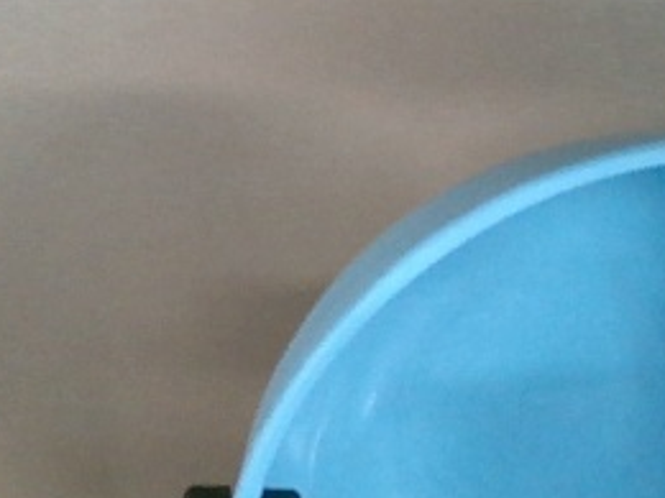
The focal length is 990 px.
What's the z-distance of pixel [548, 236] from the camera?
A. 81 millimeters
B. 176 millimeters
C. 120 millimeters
B.
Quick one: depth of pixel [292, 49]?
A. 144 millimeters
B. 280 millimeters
B.
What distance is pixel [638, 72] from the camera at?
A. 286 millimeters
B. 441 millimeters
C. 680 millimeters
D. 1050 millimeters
A.
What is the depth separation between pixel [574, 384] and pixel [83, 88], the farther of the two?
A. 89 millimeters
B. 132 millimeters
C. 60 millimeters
A.
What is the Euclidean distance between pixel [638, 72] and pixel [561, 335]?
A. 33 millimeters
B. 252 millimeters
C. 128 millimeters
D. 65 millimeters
C.
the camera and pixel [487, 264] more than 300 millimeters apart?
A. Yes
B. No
B.
